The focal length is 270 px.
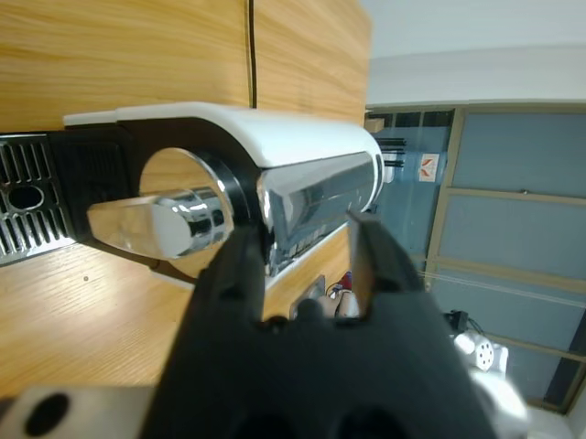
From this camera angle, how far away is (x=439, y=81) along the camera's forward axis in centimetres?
162.1

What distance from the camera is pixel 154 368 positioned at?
0.333 m

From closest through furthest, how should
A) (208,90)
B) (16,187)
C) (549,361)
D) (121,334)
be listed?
(16,187), (121,334), (208,90), (549,361)

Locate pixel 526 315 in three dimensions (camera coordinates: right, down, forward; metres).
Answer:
(2.191, 0.753, 2.594)

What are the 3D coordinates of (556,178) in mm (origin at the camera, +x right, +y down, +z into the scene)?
(2104, -479, 2181)

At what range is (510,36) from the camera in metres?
1.320

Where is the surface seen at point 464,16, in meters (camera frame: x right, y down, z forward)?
(0.786, -1.051, 1.258)

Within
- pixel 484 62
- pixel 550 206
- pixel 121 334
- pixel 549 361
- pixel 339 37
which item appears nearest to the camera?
pixel 121 334

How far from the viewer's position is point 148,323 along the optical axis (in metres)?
0.315

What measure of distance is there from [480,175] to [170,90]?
9.072 feet

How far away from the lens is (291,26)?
1.506 ft

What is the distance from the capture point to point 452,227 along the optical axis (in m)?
2.631

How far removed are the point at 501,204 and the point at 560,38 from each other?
1.442 metres

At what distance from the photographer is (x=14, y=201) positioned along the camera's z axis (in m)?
0.176

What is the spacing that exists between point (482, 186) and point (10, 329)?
2.945 metres

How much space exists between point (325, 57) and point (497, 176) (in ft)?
7.974

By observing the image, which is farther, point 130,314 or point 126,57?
point 130,314

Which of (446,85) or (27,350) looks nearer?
(27,350)

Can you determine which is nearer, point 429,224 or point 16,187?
point 16,187

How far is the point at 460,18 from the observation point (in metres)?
1.282

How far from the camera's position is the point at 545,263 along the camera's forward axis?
2.397 meters

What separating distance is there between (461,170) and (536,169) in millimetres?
553

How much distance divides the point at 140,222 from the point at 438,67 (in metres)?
2.000
